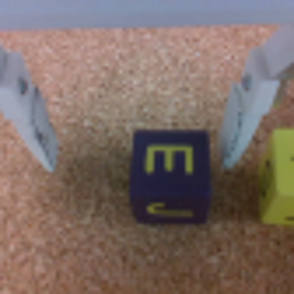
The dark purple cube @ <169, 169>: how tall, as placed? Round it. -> 3 centimeters
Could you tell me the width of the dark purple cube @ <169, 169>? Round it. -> 3 centimeters
